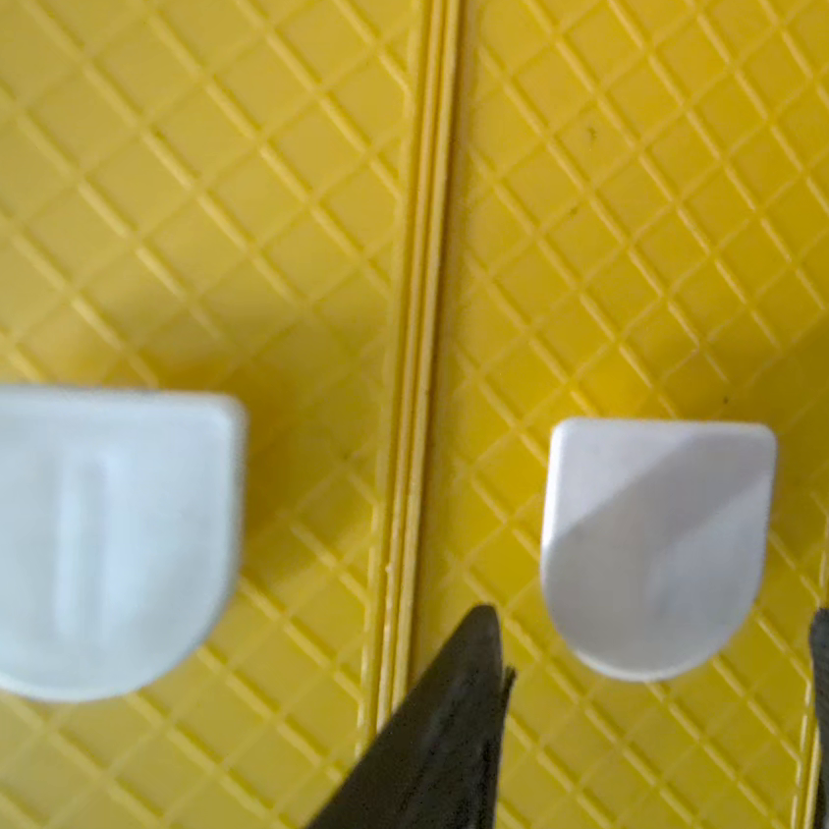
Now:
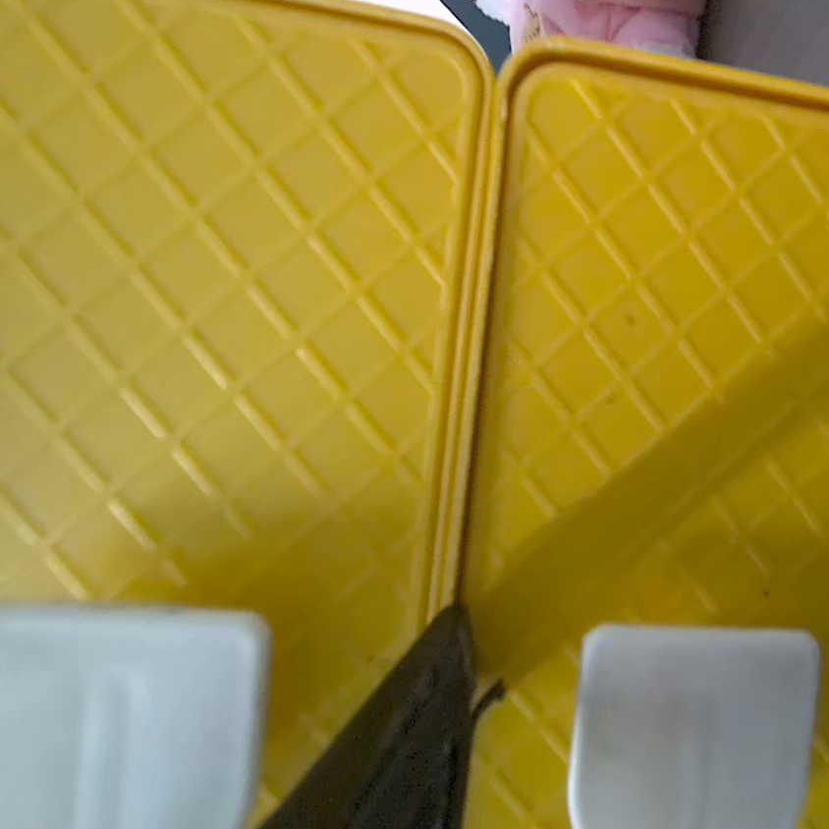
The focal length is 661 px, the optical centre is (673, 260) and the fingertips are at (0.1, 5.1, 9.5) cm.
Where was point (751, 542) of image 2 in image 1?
[712, 352]
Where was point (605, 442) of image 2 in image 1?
[569, 253]
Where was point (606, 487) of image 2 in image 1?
[571, 297]
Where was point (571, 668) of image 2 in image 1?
[539, 466]
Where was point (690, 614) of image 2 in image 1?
[653, 412]
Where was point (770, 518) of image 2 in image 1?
[729, 329]
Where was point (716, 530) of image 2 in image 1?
[678, 340]
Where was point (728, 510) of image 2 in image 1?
[689, 321]
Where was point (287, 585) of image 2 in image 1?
[259, 384]
